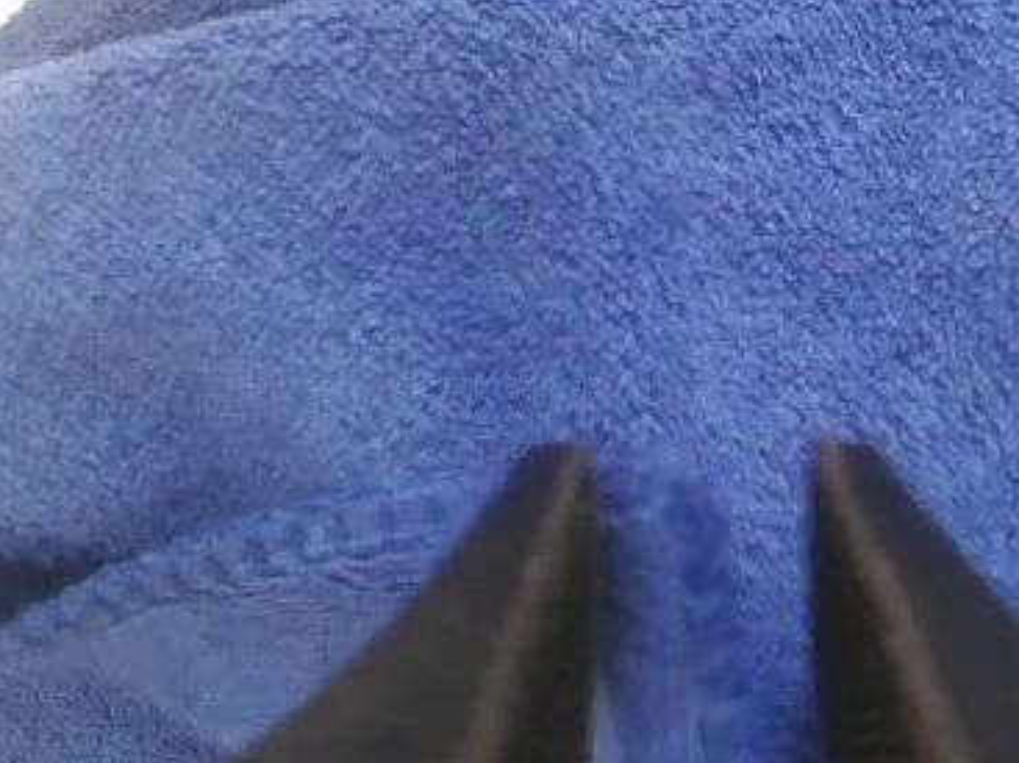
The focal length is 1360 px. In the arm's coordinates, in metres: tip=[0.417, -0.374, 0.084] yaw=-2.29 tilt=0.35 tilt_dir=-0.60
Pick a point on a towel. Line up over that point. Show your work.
Towel: at (770, 134)
Where the gripper would land: (702, 521)
Error right in the image ≈ 0.007 m
Error up in the image ≈ 0.036 m
Image right, in the arm's axes = (cos(yaw), sin(yaw)) = (cos(-2.29), sin(-2.29)) = (-0.659, -0.752)
Image up, in the arm's axes = (-sin(yaw), cos(yaw)) = (0.752, -0.659)
Move = error right × image right + error up × image up = 0.007 × (-0.659, -0.752) + 0.036 × (0.752, -0.659) = (0.022, -0.029) m
Goal = tip + move = (0.417, -0.374) + (0.022, -0.029) = (0.439, -0.403) m
Length of the move = √(0.022² + (-0.029)²) = 0.036 m
Already lined up (within 0.02 m)? 0.036 ≥ 0.02, so no
